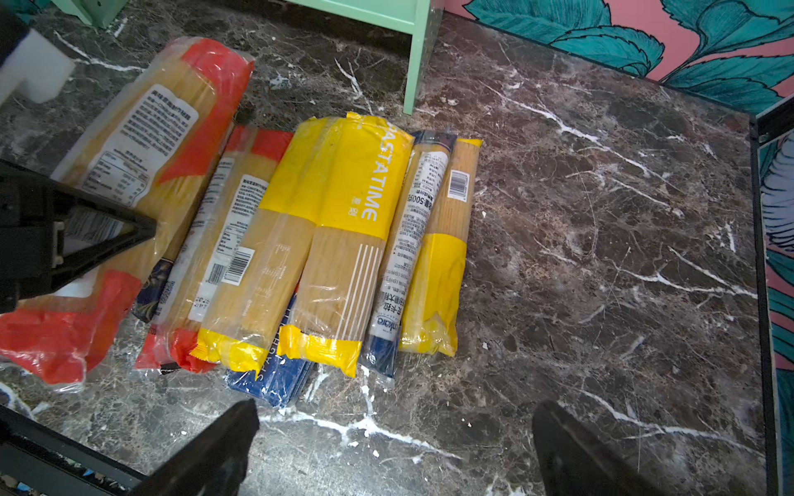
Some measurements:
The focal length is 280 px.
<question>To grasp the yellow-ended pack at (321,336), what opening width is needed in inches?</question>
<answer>Approx. 2.9 in</answer>
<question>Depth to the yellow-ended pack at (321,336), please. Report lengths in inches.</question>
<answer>Approx. 9.7 in</answer>
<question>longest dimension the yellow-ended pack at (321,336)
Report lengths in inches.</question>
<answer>Approx. 10.2 in</answer>
